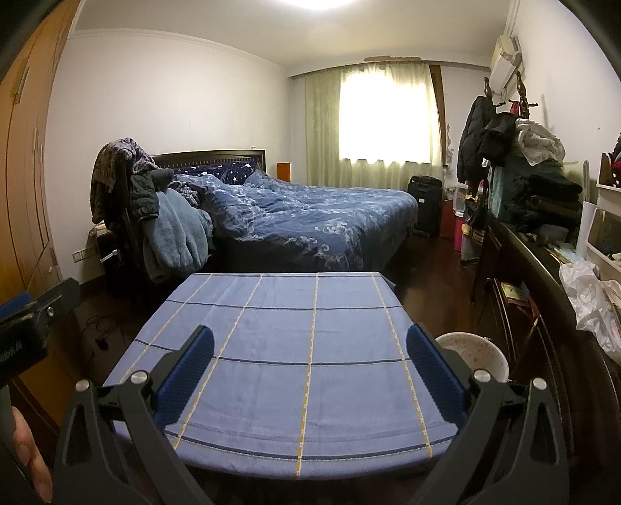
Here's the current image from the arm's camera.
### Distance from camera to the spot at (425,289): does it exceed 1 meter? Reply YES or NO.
YES

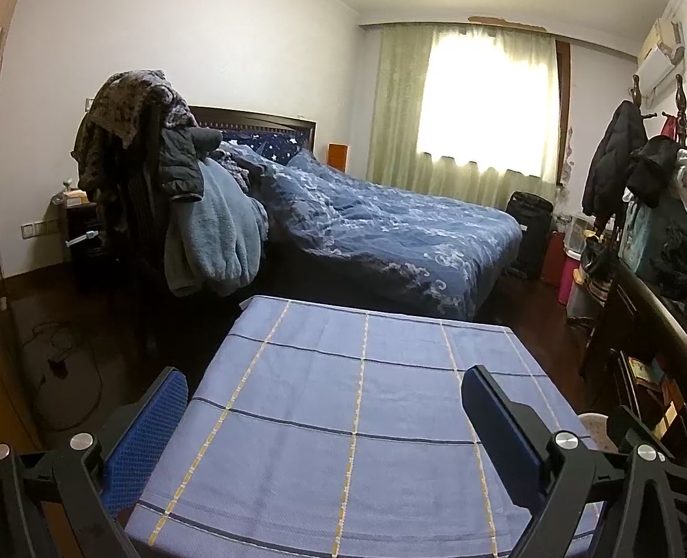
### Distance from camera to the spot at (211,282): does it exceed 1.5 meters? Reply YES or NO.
NO

